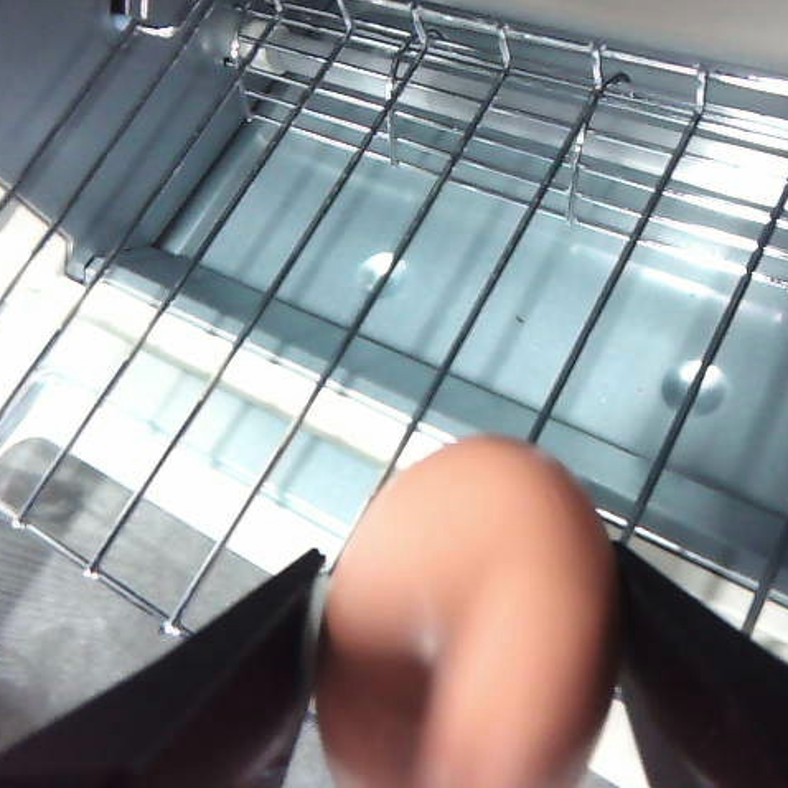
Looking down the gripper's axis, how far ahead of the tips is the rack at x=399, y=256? To be level with the rack at x=399, y=256, the gripper must still advance 4.5 inches.
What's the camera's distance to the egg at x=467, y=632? The egg at x=467, y=632 sits 3.9 inches from the camera.
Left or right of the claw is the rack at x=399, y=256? The lateral correction needed for the rack at x=399, y=256 is to the left.
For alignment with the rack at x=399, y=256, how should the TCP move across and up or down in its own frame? In the tool frame, pointing the fingers straight at the rack at x=399, y=256 calls for a shift of 0.8 inches left and 1.2 inches up.
